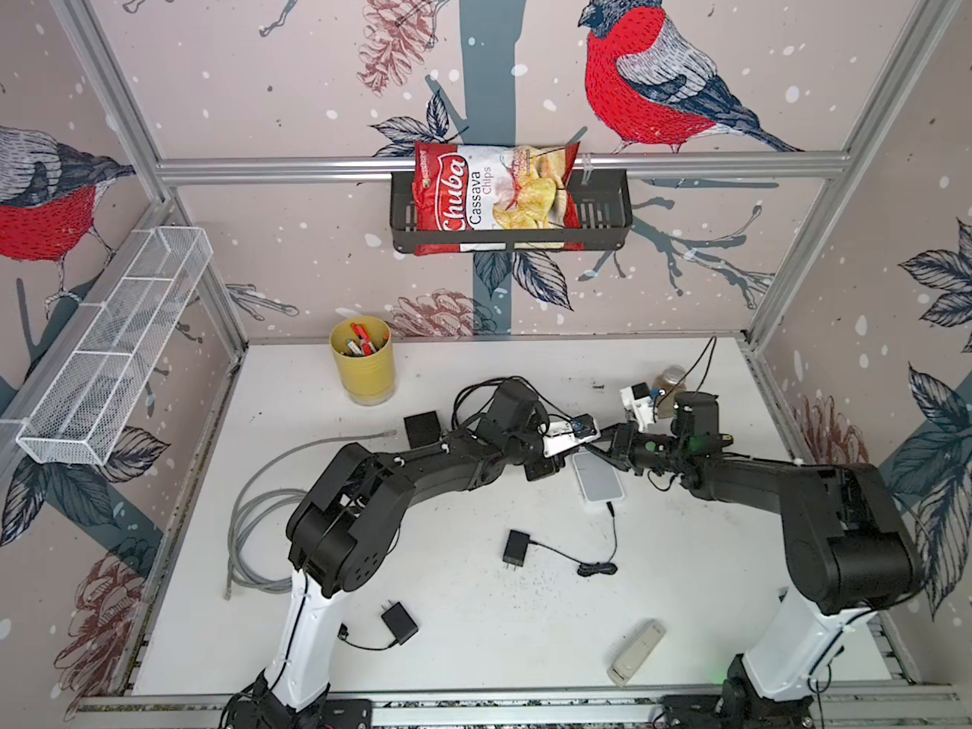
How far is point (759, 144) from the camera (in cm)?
94.2
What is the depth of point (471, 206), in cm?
89.8
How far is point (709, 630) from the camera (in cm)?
82.1
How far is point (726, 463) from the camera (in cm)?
70.0
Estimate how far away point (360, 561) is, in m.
0.537
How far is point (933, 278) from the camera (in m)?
0.780
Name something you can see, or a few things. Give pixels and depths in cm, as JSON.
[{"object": "beige power strip", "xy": [646, 639], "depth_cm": 79.0}, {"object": "yellow pen cup", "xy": [365, 357], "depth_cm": 100.4}, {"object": "red cassava chips bag", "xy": [455, 186], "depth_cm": 88.7}]
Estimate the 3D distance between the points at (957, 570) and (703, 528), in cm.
33.3
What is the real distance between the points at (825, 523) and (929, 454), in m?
0.451
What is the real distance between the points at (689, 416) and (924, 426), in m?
0.355
